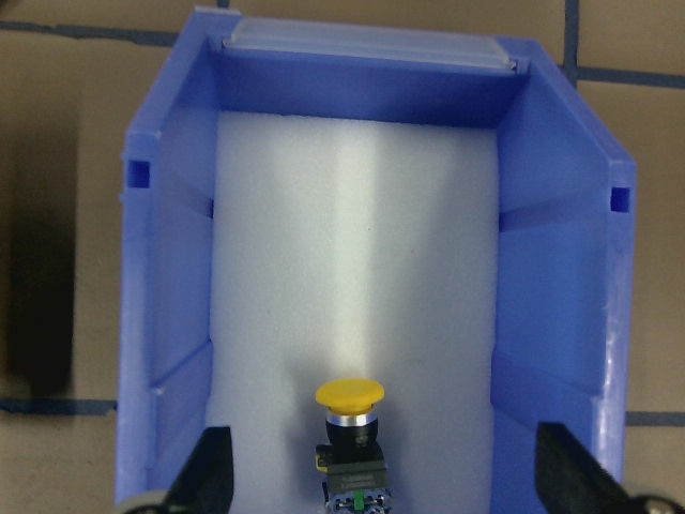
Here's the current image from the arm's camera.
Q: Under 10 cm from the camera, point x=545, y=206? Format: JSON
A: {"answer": false}
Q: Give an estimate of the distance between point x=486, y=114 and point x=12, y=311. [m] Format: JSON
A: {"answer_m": 0.321}
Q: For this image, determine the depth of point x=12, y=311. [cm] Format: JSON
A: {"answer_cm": 31.6}
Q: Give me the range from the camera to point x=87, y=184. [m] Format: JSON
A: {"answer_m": 0.321}
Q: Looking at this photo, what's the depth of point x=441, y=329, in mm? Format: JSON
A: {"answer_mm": 305}
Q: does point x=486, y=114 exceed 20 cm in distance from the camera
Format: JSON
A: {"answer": true}
